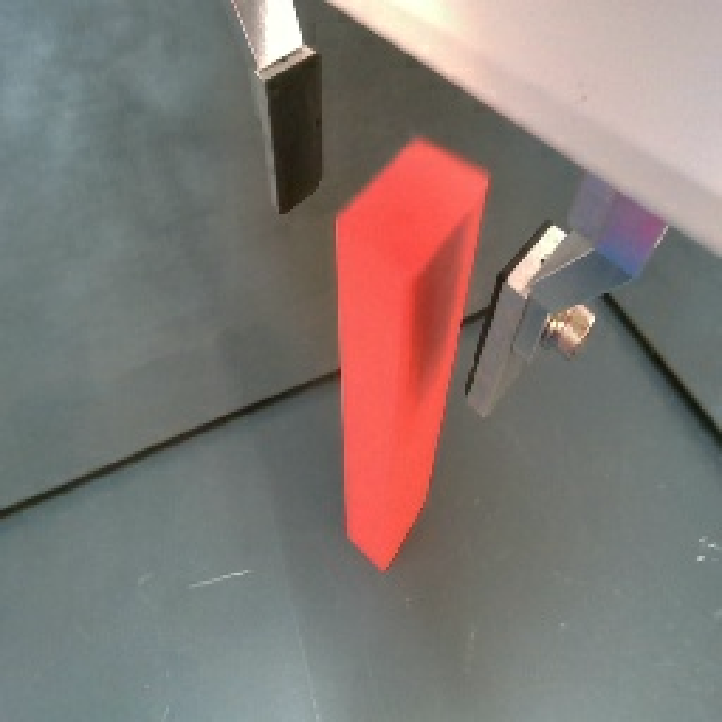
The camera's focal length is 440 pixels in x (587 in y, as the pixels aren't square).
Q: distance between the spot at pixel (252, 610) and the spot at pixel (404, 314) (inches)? 6 in
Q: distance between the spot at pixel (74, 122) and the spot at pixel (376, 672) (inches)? 10 in
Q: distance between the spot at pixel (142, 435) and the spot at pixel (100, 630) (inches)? 3 in
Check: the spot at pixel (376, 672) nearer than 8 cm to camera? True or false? false
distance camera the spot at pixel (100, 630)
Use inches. 8 in
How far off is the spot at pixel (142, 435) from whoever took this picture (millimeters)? 249 mm
